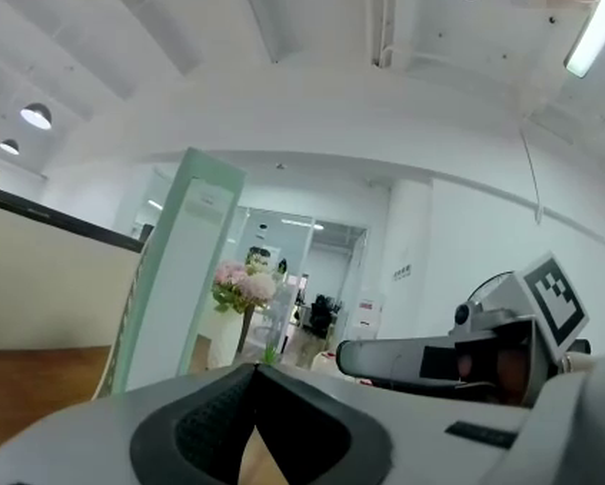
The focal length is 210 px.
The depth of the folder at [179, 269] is 4 in.
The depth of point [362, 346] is 5 in.
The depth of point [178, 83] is 98 in.
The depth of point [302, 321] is 223 in.
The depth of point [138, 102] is 102 in.
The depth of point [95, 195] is 97 in.
